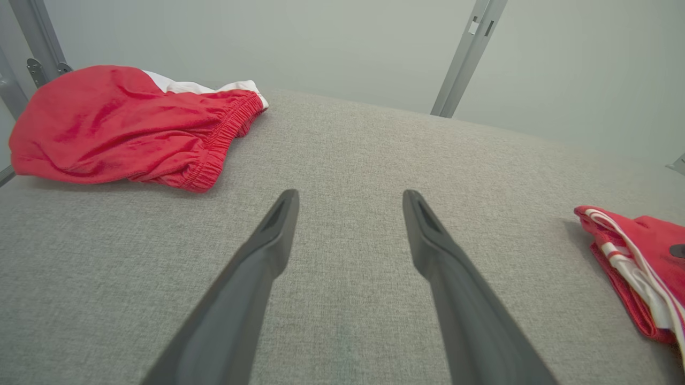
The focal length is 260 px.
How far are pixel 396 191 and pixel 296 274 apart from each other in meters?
0.124

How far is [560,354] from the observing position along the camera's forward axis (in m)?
0.166

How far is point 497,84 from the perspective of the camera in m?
0.707

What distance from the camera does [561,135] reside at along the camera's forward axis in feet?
2.674

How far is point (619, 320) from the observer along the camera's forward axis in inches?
7.45

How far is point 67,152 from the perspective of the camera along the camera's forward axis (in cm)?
19.4

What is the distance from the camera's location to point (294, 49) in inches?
24.90

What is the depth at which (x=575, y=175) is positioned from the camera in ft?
1.134

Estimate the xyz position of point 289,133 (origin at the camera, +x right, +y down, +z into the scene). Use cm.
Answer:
(-6.0, -5.7, 29.7)

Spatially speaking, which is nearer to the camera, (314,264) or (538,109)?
(314,264)

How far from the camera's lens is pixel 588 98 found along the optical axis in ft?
2.420

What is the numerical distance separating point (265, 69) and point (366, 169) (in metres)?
0.528

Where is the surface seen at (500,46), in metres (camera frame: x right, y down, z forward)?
(0.399, -0.349, 0.644)

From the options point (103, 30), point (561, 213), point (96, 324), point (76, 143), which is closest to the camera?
point (96, 324)

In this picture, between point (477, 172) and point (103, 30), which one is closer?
point (477, 172)

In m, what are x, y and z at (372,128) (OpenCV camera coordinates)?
(0.040, -0.073, 0.342)

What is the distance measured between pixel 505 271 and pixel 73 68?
0.986 metres

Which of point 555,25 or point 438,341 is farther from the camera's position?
point 555,25

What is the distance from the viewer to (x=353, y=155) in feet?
0.932

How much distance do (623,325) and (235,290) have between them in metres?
0.283

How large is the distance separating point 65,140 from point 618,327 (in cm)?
46.4

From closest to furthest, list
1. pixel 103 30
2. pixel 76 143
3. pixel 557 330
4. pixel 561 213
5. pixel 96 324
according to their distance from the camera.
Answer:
pixel 96 324 < pixel 557 330 < pixel 76 143 < pixel 561 213 < pixel 103 30

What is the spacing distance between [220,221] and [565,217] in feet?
1.088
